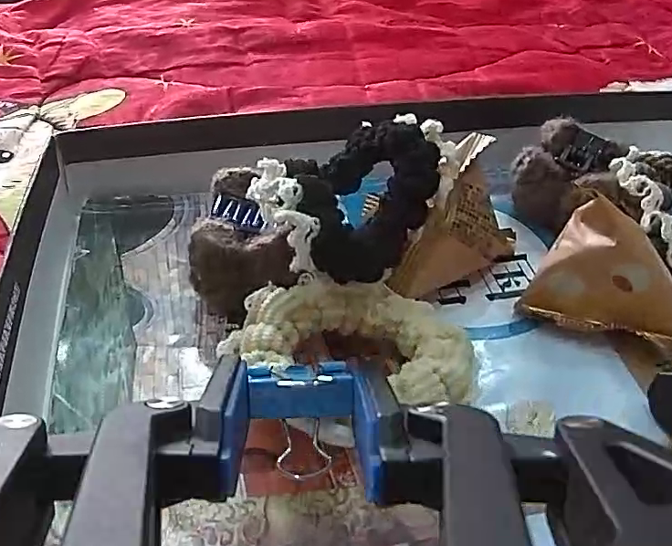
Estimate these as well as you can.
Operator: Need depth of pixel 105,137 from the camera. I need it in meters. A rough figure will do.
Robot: 0.26 meters.
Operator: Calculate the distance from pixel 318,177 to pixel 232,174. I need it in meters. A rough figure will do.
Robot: 0.06 meters.
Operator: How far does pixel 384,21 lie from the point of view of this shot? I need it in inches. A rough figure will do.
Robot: 19 inches.
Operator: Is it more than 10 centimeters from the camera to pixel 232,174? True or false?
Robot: True.
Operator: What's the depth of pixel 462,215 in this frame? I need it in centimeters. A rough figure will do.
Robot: 22 centimeters.
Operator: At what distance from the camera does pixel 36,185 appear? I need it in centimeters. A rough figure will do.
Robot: 23 centimeters.
